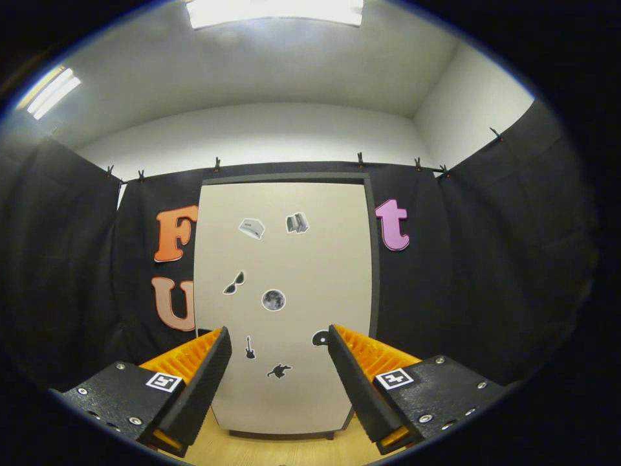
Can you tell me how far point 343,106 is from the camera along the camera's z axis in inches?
57.65

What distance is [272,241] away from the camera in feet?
1.042

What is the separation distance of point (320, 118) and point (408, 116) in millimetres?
876

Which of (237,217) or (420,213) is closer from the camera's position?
(237,217)

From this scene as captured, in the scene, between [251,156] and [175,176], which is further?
[251,156]

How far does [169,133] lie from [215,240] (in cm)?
162.5

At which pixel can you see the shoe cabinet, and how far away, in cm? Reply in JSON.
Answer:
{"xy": [284, 259], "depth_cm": 31.1}

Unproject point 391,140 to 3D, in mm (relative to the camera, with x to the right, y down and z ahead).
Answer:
(631, -792, 1371)

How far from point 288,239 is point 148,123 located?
2.096 m

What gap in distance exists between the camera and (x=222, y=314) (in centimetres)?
28.0

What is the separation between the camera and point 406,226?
0.922m

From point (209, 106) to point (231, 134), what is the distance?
0.521 meters

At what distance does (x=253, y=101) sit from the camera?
1.375 meters

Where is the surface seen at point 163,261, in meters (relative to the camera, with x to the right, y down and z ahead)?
(-0.652, 0.145, 0.781)

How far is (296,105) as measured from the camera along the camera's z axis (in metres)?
1.422

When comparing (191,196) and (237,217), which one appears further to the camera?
(191,196)

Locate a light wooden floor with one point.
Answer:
(275, 450)

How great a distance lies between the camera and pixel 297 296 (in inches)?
11.59

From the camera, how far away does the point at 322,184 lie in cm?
34.8
